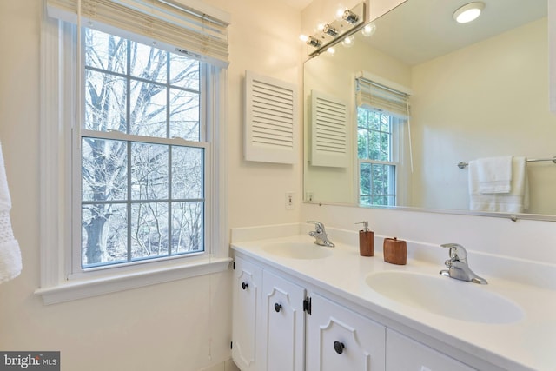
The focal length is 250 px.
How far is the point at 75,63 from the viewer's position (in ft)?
3.63

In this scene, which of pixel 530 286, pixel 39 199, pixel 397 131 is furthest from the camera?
pixel 397 131

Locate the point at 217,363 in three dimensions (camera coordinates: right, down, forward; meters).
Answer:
(-0.35, 1.03, 1.43)

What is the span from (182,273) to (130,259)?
27cm

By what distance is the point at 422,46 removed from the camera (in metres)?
1.21

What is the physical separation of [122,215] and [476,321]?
1.51 m

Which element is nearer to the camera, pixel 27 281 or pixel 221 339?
pixel 27 281

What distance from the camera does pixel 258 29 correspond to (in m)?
1.60

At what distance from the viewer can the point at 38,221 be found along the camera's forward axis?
3.32ft

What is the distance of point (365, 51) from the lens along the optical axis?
1457 mm

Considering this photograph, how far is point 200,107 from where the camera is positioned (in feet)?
4.79

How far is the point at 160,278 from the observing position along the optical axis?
1269 millimetres

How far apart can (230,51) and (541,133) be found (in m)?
1.50

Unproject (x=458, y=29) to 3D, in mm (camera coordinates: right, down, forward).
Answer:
(796, -690, 1086)

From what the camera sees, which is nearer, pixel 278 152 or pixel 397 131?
pixel 397 131

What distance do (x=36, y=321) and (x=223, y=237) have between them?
843 mm

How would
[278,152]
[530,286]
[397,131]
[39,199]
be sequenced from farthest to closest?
[278,152] → [397,131] → [39,199] → [530,286]

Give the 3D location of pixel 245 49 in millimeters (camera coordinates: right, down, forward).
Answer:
(-204, -856, 1544)

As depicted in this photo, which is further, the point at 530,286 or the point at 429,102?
the point at 429,102

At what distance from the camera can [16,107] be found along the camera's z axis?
3.21 feet

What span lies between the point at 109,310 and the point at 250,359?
737 millimetres

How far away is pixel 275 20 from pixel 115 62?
3.47 feet

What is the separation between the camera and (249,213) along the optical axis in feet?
5.15
